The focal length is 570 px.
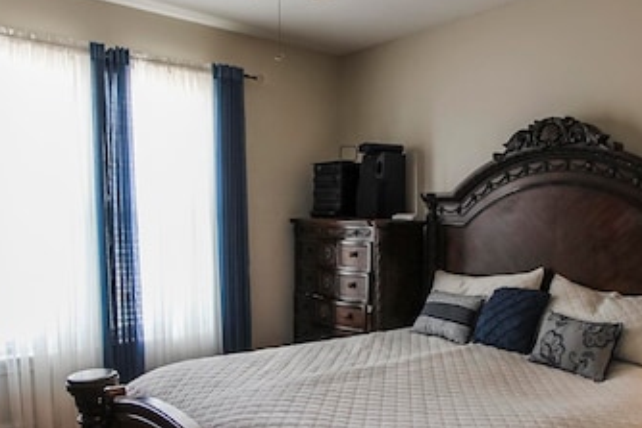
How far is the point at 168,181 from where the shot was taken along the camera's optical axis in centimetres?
405

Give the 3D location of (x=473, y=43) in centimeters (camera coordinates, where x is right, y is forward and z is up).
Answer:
(102, 374, 112)

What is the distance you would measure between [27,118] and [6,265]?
85 cm

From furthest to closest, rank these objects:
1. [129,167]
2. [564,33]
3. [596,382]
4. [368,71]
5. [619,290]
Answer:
[368,71] > [129,167] > [564,33] > [619,290] > [596,382]

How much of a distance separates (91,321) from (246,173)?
143 centimetres

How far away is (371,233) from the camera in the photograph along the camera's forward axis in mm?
3722

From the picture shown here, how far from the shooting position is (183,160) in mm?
4108

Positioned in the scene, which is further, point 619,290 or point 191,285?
point 191,285

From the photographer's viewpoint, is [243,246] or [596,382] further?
[243,246]

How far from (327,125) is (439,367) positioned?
9.19 ft

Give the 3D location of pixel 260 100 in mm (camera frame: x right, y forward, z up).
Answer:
(-418, 4479, 830)

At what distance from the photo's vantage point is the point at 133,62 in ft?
13.0

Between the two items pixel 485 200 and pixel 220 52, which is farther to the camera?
pixel 220 52

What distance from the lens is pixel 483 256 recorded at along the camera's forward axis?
3.41 m

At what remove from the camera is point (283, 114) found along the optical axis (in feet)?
15.1

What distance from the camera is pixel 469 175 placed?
363cm

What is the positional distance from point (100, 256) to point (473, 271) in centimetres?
231

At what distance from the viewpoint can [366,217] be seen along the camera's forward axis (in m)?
4.05

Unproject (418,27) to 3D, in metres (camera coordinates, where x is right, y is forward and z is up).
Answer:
(0.71, 4.10, 1.31)

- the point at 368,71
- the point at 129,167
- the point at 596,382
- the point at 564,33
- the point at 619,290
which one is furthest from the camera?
the point at 368,71

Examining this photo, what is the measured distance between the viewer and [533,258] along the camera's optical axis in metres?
3.09

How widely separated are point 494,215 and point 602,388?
144 cm

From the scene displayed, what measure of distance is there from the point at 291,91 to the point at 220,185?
998mm
